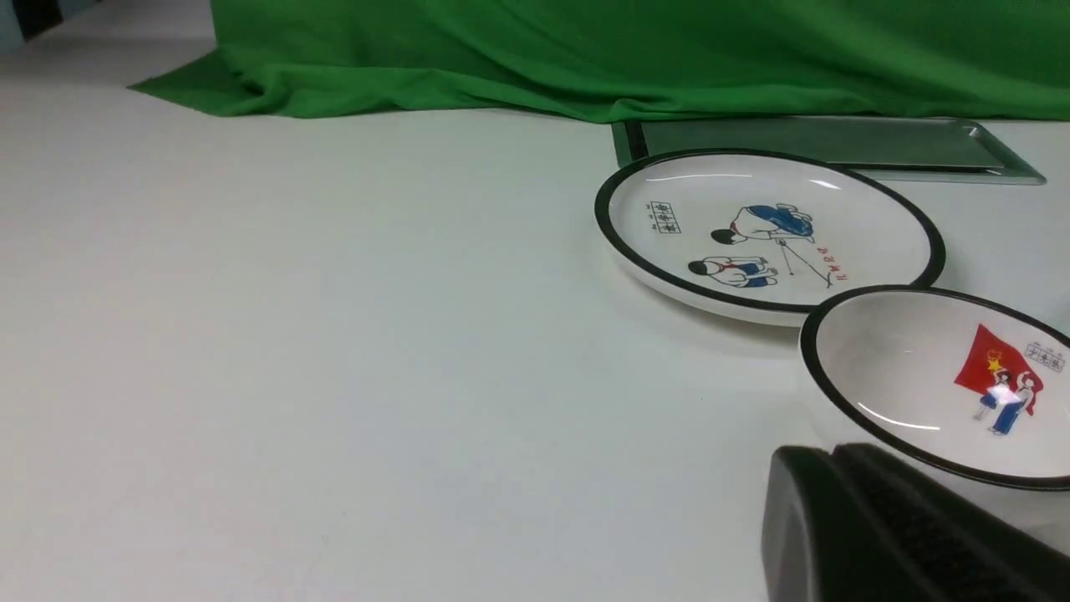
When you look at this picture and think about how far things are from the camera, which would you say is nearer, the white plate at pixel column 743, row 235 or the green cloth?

The white plate

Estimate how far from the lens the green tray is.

Around 0.569 metres

